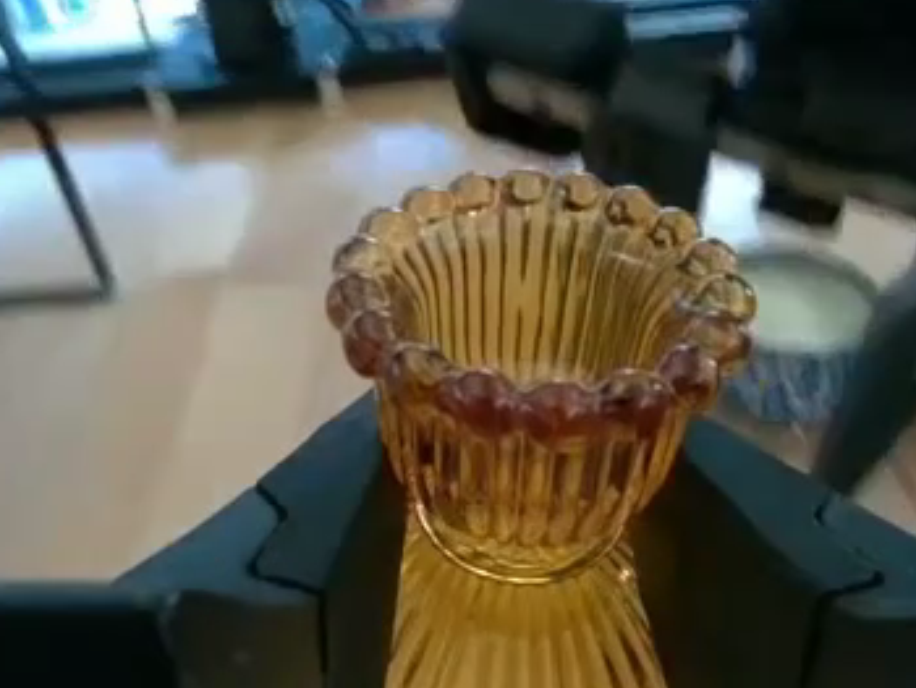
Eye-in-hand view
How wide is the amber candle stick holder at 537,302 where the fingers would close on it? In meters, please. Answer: It measures about 0.039 m.
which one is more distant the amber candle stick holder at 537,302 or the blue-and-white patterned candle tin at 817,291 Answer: The blue-and-white patterned candle tin is farther.
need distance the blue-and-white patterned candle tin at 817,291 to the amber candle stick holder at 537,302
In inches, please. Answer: The distance is about 8.3 in.
